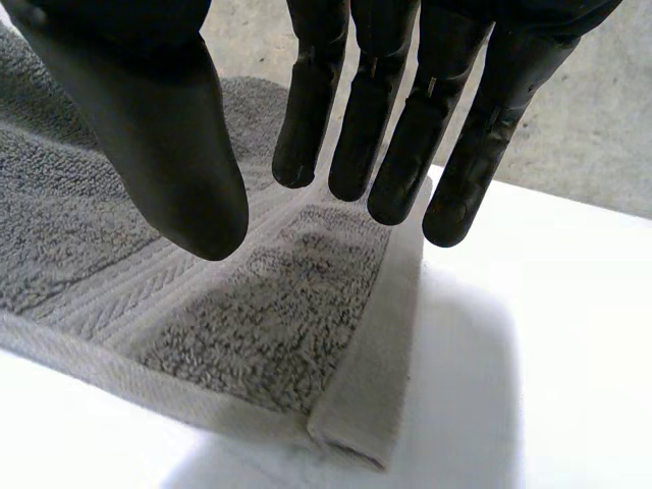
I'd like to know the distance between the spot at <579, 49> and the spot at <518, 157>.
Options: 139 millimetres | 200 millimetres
139 millimetres

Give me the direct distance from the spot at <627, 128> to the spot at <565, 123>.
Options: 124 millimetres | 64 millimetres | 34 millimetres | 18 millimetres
64 millimetres

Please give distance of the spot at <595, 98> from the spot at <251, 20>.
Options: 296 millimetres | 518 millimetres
518 millimetres

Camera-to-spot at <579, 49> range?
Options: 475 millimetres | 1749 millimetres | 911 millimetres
475 millimetres

